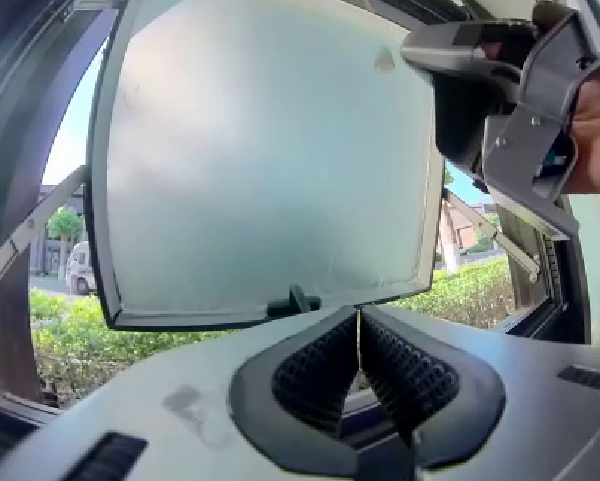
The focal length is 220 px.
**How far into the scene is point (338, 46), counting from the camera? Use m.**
0.396 m

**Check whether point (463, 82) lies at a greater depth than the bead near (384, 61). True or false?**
False

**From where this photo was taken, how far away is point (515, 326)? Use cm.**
21.9 cm

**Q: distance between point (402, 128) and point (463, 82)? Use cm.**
44.1 cm

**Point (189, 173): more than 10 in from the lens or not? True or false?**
True

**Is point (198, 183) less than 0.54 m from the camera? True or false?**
True

